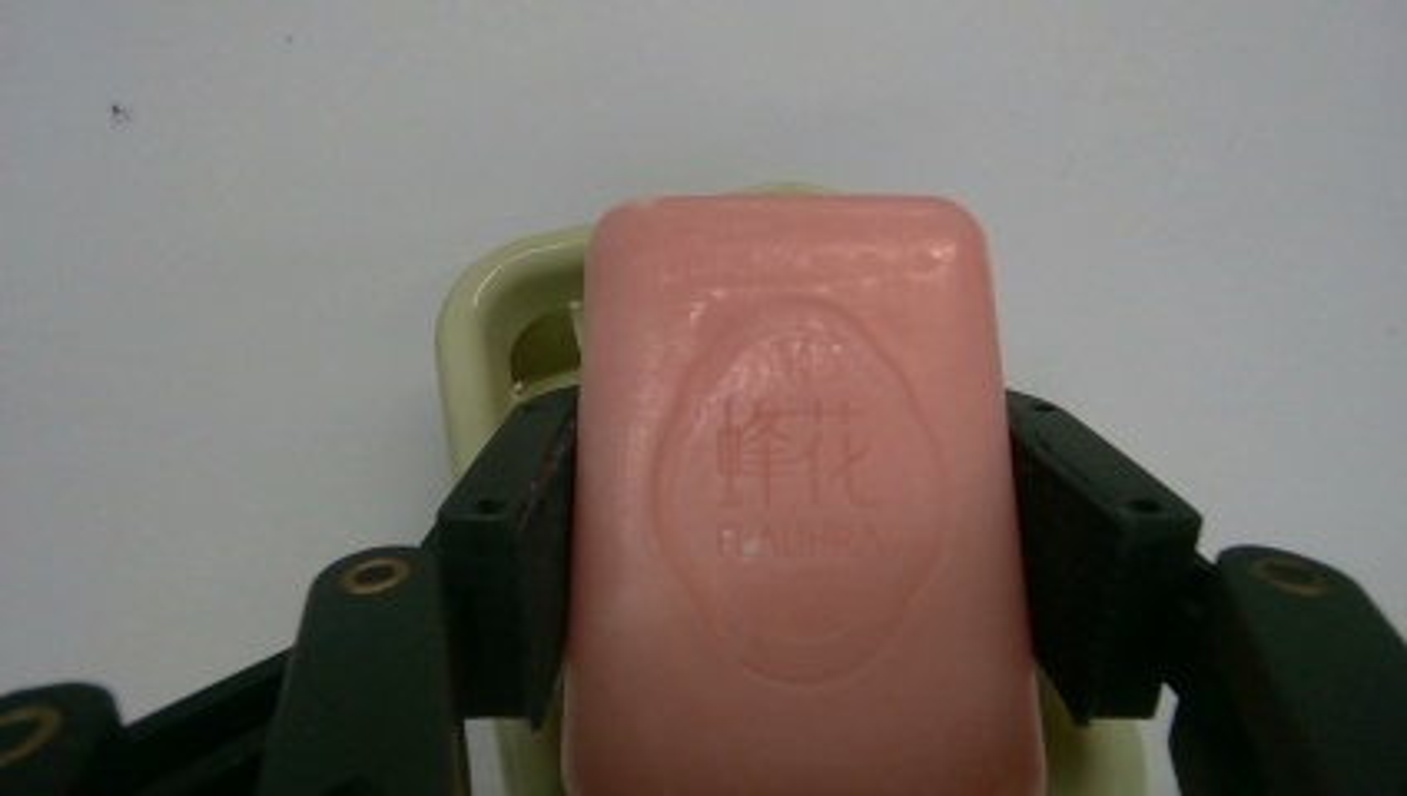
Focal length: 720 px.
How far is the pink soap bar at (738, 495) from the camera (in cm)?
8.2
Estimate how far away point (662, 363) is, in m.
0.083
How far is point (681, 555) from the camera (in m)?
0.078
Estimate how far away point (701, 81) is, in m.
0.194
